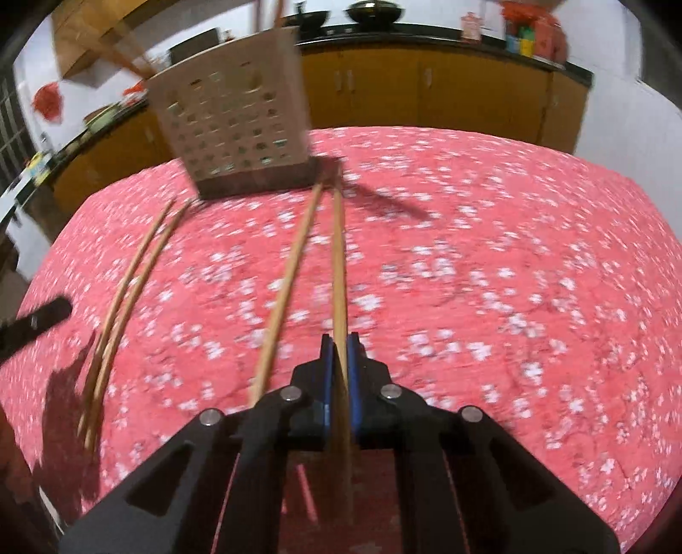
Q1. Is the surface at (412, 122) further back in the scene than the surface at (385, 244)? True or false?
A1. True

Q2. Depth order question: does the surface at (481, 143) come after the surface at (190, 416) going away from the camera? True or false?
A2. True

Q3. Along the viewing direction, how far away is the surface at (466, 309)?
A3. 0.134m

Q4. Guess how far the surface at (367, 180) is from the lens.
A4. 0.220m

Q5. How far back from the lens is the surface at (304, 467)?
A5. 0.094m

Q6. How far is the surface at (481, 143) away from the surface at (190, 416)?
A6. 0.391m

